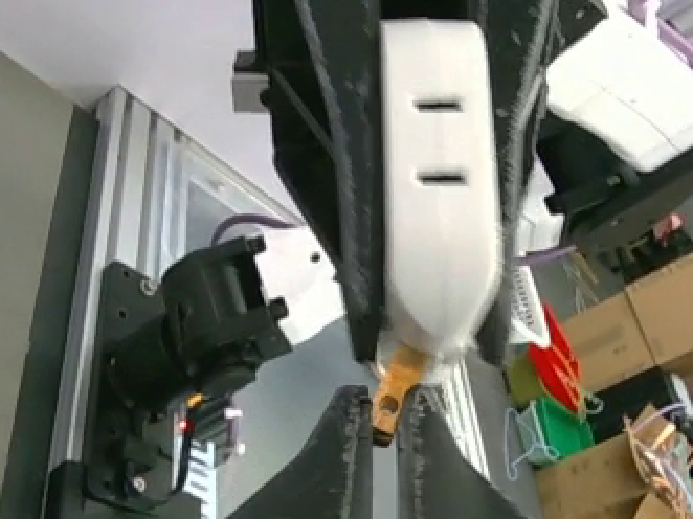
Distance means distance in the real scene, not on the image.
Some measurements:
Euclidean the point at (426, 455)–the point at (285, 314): 412 mm.
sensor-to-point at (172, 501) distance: 580 mm.
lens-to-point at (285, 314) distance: 514 mm.
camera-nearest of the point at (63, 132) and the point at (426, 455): The point at (426, 455).
